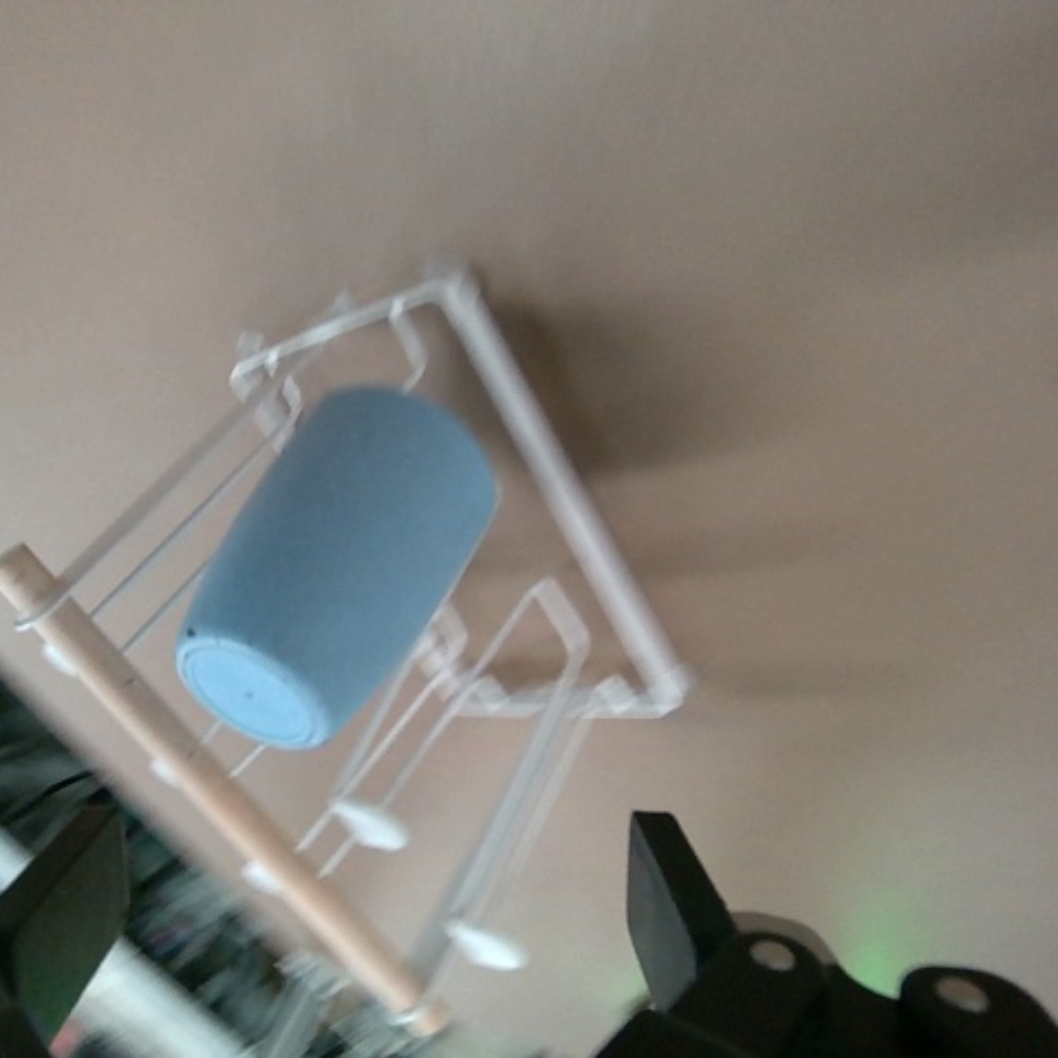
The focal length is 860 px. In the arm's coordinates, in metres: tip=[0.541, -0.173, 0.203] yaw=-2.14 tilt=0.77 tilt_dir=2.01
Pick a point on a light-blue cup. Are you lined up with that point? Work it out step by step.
Light-blue cup: pixel (342, 567)
Going straight down, the gripper lands at: (665, 368)
Gap right in the picture ≈ -0.053 m
Gap up in the picture ≈ -0.006 m
Picture right, in the arm's axes = (cos(yaw), sin(yaw)) = (cos(-2.14), sin(-2.14)) = (-0.539, -0.842)
Picture up, in the arm's axes = (-sin(yaw), cos(yaw)) = (0.842, -0.539)
Move = gap right × picture right + gap up × picture up = -0.053 × (-0.539, -0.842) + (-0.006) × (0.842, -0.539) = (0.024, 0.048) m
Target = tip + move = (0.541, -0.173) + (0.024, 0.048) = (0.565, -0.125) m
Length of the move = √(0.024² + 0.048²) = 0.054 m
Lined up (within 0.02 m)? 0.054 ≥ 0.02, so no
